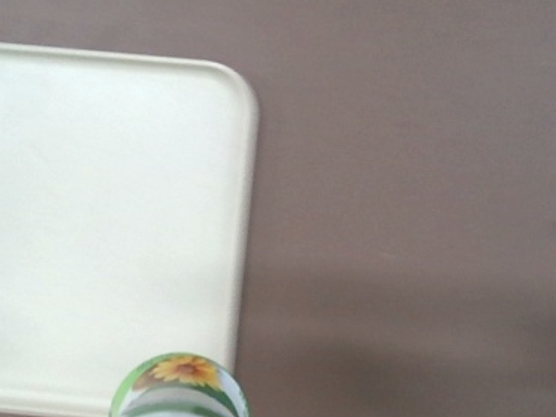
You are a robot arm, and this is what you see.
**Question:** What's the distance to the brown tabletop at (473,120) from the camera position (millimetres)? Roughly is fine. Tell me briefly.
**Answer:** The brown tabletop at (473,120) has a depth from the camera of 425 mm.

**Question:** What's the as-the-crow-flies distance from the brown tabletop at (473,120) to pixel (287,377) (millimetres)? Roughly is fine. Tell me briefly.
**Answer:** Going straight from the brown tabletop at (473,120) to pixel (287,377) covers 228 mm.

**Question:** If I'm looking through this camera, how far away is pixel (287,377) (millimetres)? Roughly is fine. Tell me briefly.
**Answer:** Pixel (287,377) has a depth from the camera of 434 mm.

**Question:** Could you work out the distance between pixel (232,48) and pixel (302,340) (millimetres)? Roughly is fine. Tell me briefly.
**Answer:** From pixel (232,48) to pixel (302,340) it is 216 mm.

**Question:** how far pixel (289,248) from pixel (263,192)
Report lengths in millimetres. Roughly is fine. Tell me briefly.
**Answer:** The direct distance between pixel (289,248) and pixel (263,192) works out to 45 mm.

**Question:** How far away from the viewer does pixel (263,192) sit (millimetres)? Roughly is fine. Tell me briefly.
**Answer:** Relative to the camera, pixel (263,192) sits at a depth of 417 mm.

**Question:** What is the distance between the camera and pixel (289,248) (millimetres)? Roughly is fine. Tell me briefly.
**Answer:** In camera coordinates, pixel (289,248) has a depth of 423 mm.

